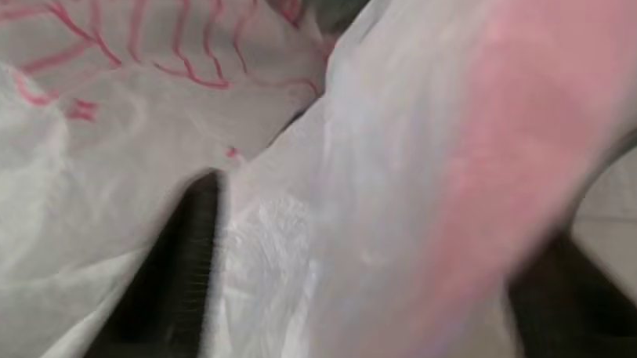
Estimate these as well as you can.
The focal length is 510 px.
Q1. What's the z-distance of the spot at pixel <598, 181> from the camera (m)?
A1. 0.439 meters

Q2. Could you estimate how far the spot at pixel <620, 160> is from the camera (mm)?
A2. 423 millimeters

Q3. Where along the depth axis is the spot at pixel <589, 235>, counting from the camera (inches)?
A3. 17.8 inches

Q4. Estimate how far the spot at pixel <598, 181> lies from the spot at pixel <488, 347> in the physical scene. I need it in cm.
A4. 20.9 centimeters

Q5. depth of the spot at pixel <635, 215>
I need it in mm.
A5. 426 millimeters

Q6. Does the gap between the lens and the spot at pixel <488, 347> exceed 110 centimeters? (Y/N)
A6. N

